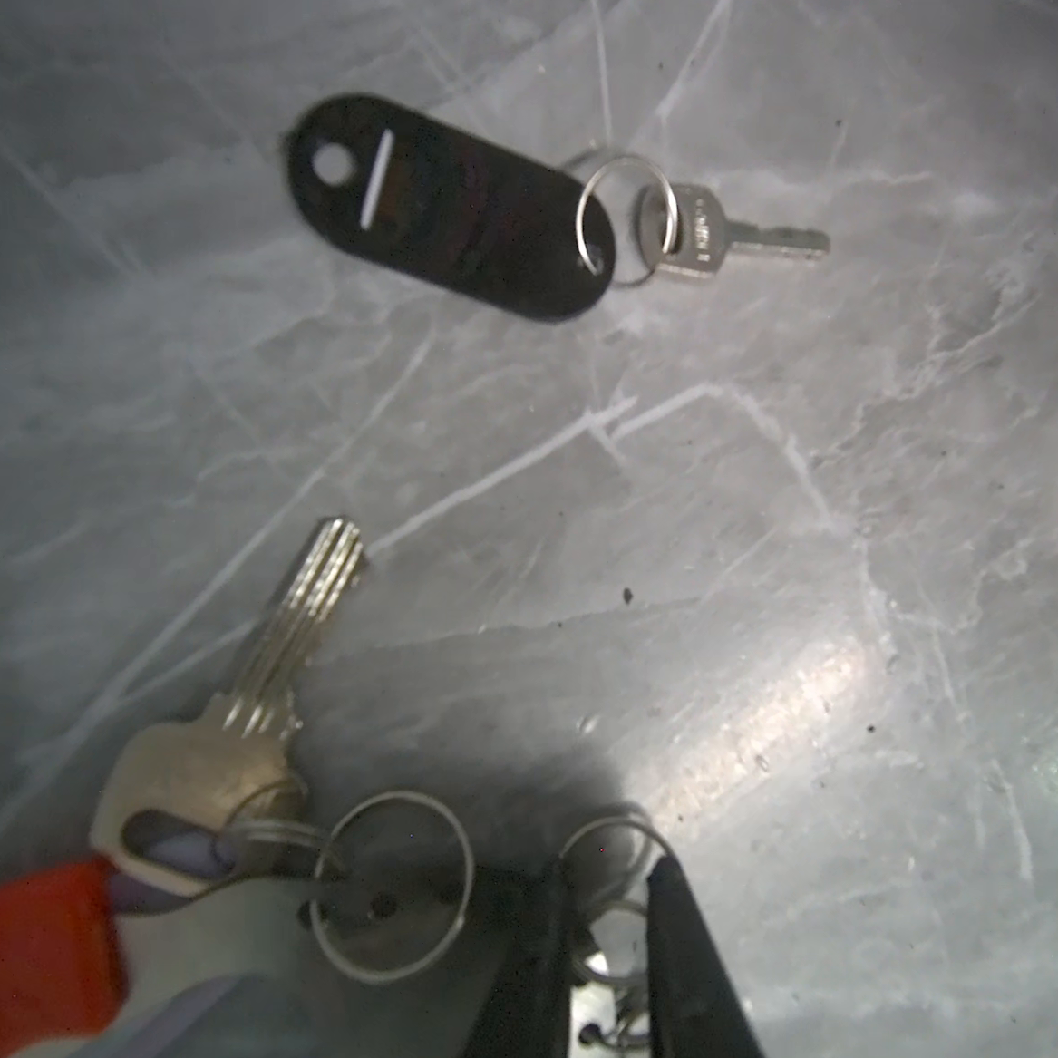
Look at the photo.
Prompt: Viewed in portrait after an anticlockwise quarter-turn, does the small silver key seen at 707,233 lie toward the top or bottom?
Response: top

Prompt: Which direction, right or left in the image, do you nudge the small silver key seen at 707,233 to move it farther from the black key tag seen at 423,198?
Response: right

